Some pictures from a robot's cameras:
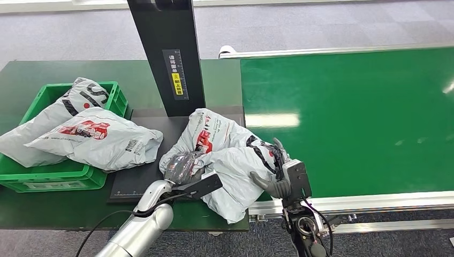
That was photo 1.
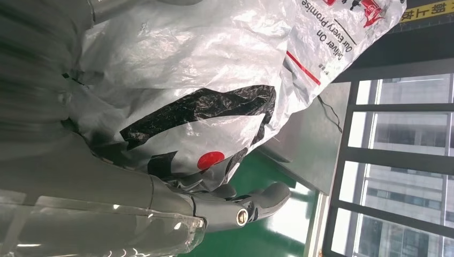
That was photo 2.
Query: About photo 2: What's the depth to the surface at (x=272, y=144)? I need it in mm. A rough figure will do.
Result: I'd estimate 351 mm.
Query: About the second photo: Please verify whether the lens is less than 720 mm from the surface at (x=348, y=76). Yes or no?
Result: Yes
